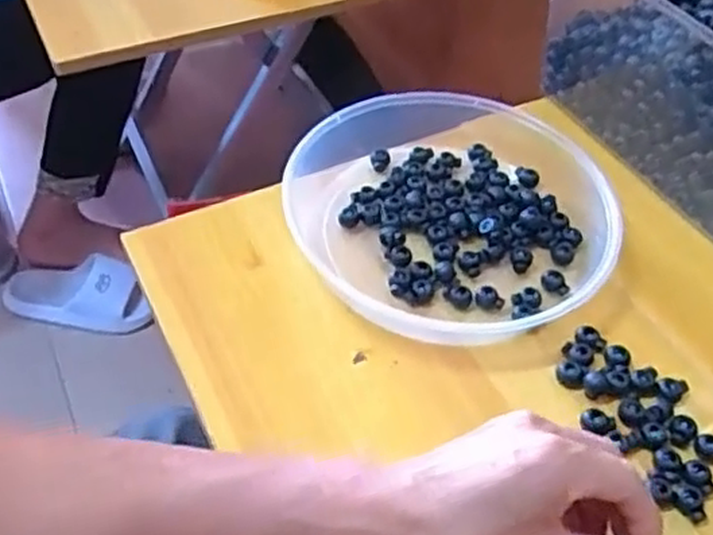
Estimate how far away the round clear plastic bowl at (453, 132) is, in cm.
57.3
